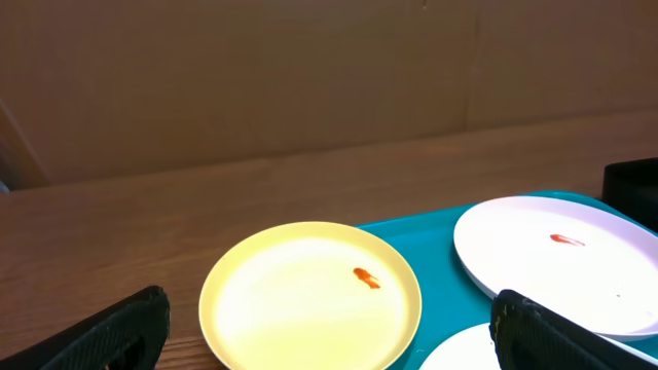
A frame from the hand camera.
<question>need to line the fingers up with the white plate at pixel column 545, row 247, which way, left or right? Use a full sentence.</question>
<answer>In this image, the white plate at pixel column 545, row 247 sits on the gripper's right.</answer>
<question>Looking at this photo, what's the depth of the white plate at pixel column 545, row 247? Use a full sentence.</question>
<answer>The white plate at pixel column 545, row 247 lies at roughly 33.6 centimetres from the camera.</answer>
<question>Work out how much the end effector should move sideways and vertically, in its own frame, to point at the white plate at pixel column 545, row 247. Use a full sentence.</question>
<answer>To center the white plate at pixel column 545, row 247 on the tool axis, the gripper moves 21.9 centimetres right and 13.1 centimetres down.</answer>
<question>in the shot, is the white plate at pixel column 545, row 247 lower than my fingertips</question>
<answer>No.</answer>
